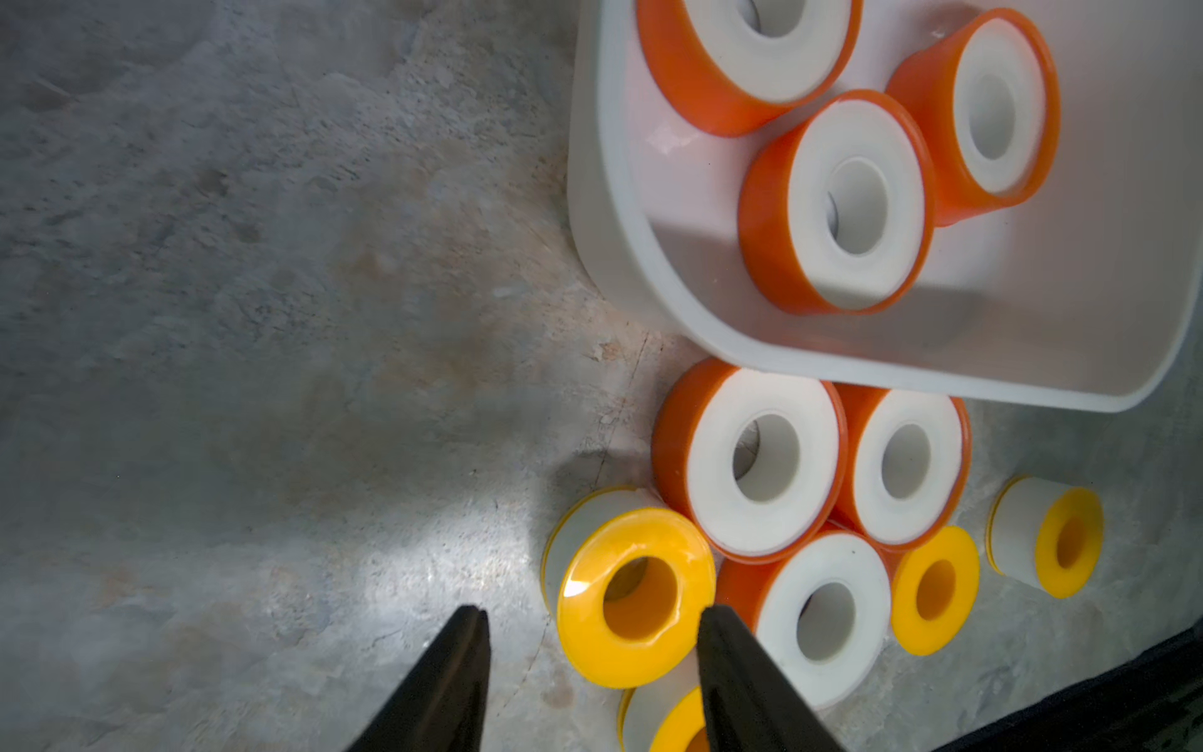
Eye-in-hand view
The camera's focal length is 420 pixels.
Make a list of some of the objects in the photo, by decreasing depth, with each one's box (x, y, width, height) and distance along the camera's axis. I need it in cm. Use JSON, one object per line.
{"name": "yellow tape roll", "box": [987, 477, 117, 121], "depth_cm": 21.8}
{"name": "orange tape roll", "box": [882, 526, 99, 129], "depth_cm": 19.6}
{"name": "orange tape roll", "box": [831, 384, 141, 168], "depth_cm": 18.6}
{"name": "orange tape roll", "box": [716, 525, 174, 183], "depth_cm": 18.0}
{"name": "orange tape roll", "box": [886, 9, 175, 218], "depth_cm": 17.3}
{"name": "orange tape roll", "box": [738, 90, 196, 225], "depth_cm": 16.7}
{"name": "orange tape roll", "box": [652, 358, 195, 205], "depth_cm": 16.1}
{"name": "yellow tape roll", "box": [618, 651, 91, 101], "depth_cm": 15.1}
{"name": "yellow tape roll", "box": [541, 488, 175, 201], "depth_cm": 13.6}
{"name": "orange tape roll", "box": [637, 0, 225, 137], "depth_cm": 12.9}

